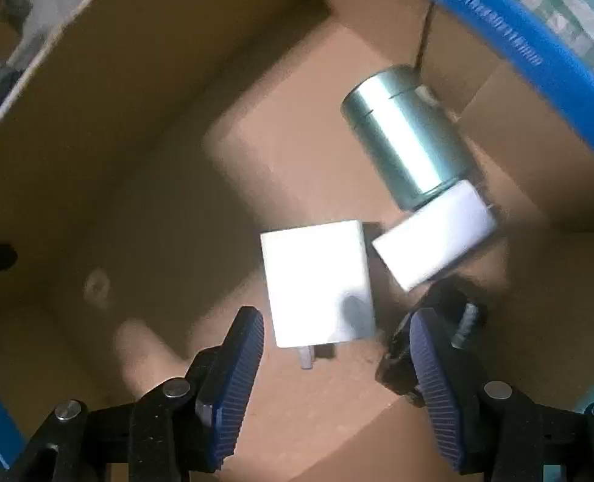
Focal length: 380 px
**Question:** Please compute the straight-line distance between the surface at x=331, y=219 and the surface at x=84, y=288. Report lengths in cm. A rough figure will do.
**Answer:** approximately 18 cm

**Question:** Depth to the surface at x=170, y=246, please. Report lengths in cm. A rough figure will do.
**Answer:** approximately 22 cm

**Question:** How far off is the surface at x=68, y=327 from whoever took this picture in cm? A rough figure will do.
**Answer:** approximately 24 cm

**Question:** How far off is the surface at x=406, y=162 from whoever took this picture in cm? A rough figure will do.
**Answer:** approximately 16 cm

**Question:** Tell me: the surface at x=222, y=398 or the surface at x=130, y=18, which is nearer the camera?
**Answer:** the surface at x=222, y=398

